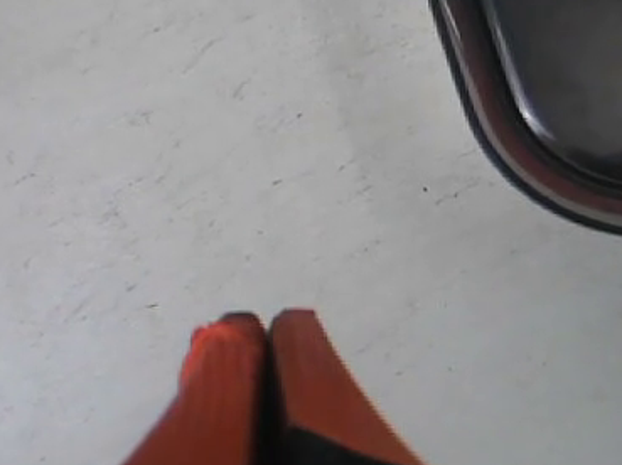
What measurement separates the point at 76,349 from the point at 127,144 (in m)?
0.073

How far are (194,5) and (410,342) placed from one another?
0.447 feet

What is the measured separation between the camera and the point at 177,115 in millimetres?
284

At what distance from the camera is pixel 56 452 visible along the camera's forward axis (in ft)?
0.936

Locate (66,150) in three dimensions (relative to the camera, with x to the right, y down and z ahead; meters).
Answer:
(-0.087, -0.029, 0.288)

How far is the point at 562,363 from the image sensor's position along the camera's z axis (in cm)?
26.9

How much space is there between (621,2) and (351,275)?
123 mm

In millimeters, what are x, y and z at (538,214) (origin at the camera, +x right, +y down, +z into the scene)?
(72, -6, 271)

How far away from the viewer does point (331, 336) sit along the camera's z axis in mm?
277

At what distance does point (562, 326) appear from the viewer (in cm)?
26.9

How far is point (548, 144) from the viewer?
270 mm

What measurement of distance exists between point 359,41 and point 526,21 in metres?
0.054

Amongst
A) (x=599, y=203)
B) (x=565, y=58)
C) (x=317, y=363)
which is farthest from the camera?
(x=565, y=58)

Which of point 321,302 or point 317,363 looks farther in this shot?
point 321,302

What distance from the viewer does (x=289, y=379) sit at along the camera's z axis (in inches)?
3.79

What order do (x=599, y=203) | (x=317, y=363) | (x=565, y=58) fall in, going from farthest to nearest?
(x=565, y=58) > (x=599, y=203) > (x=317, y=363)

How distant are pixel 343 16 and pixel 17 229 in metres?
0.137

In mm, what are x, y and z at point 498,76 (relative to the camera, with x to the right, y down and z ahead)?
(47, -39, 209)

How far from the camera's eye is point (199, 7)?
28.5 centimetres

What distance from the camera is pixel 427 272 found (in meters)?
0.274

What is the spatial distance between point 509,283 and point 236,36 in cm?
12.3

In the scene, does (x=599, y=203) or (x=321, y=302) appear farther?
(x=321, y=302)
